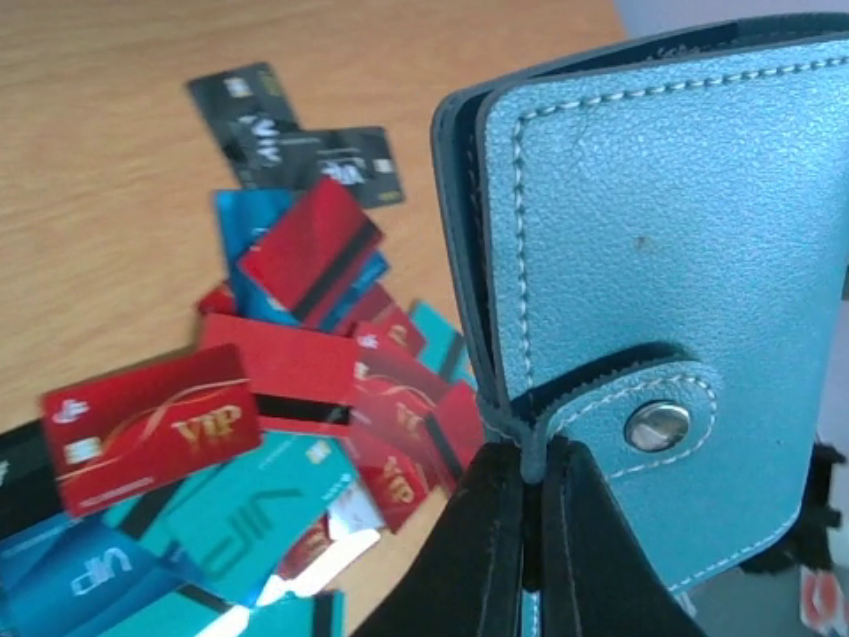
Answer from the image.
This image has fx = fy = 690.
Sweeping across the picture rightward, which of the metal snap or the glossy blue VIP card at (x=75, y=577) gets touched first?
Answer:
the glossy blue VIP card
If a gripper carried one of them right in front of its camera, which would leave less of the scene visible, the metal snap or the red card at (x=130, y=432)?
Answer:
the red card
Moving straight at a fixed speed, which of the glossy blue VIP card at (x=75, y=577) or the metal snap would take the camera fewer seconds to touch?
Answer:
the metal snap
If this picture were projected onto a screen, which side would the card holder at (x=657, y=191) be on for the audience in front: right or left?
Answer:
right
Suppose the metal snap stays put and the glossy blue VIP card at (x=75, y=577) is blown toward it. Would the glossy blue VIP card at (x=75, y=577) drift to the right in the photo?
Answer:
yes
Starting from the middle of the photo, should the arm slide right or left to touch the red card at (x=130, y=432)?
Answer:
left
